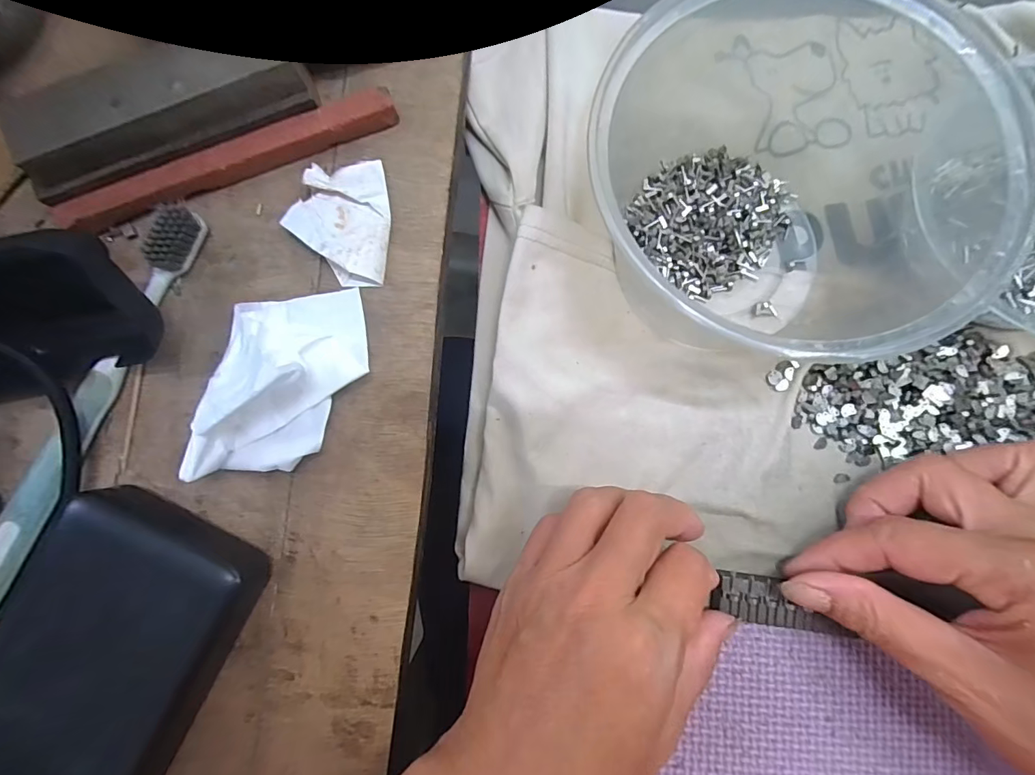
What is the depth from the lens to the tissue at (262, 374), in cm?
17.0
